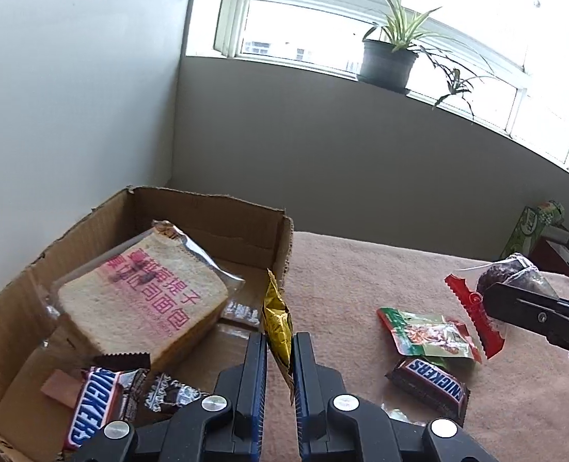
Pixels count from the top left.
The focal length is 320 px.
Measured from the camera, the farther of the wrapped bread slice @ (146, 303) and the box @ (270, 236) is the box.
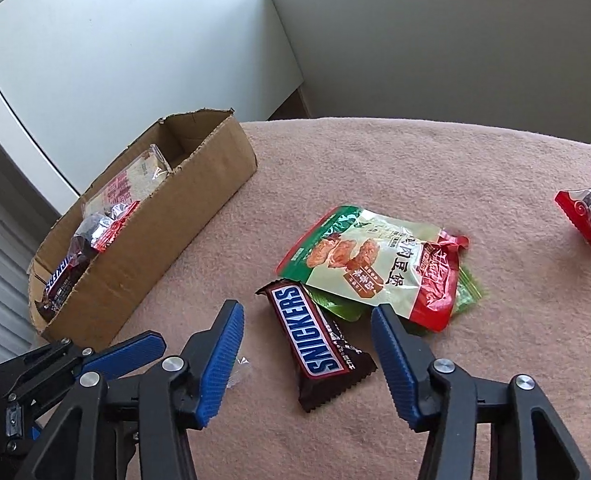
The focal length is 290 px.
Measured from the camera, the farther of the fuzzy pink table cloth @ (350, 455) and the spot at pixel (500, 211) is the spot at pixel (500, 211).
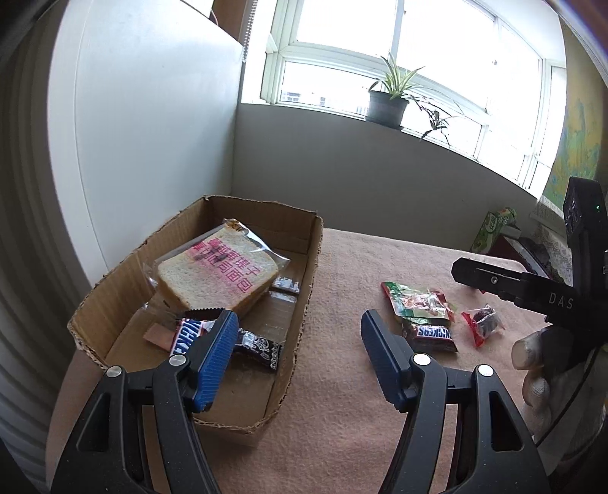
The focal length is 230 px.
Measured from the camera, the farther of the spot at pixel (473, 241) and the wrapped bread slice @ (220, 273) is the spot at pixel (473, 241).
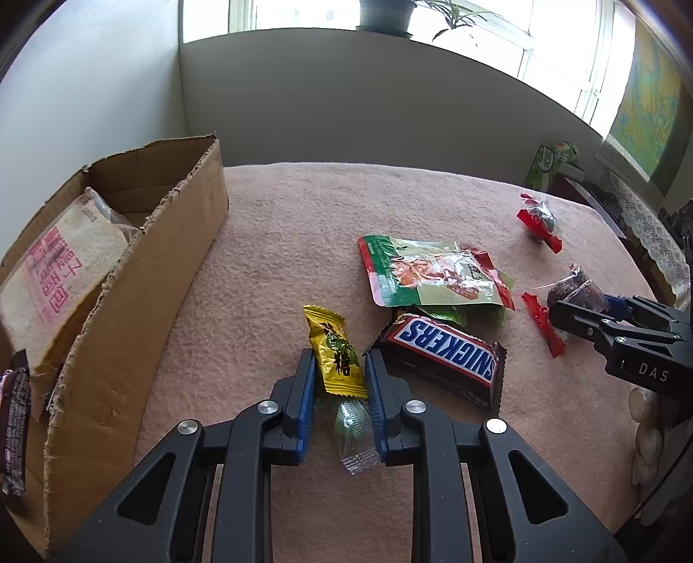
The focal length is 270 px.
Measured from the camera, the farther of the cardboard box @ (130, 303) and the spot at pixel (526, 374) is the spot at pixel (526, 374).
